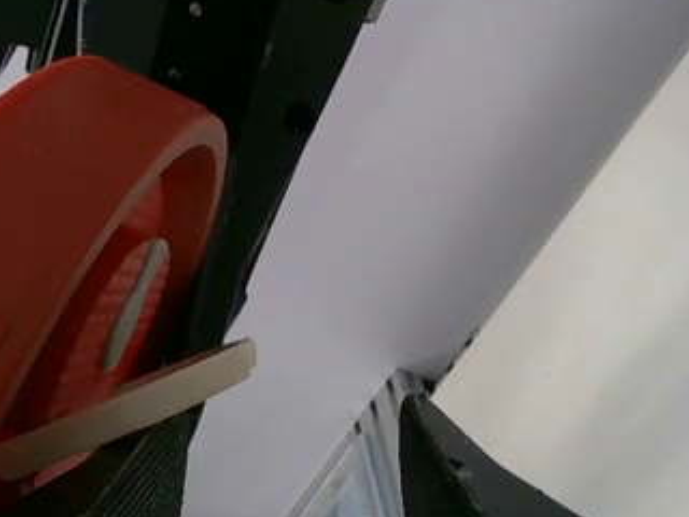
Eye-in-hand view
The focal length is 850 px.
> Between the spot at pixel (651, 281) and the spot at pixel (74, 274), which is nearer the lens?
the spot at pixel (74, 274)
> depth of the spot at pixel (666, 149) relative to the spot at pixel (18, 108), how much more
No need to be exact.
18 in
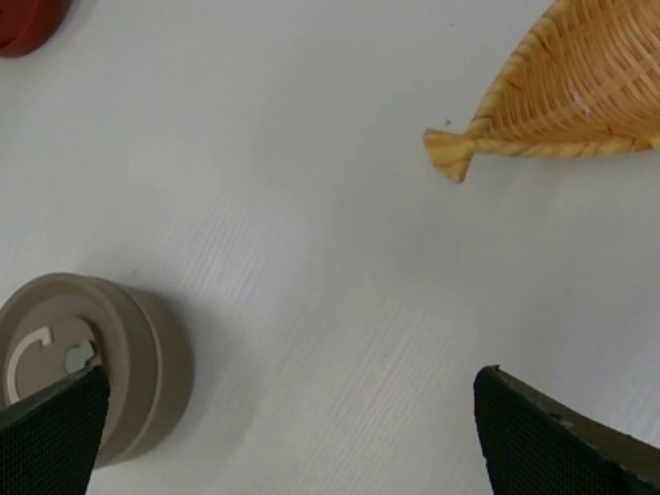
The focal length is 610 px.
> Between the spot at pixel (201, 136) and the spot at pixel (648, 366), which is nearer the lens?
the spot at pixel (648, 366)
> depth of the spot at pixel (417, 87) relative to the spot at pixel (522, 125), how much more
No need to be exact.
2 in
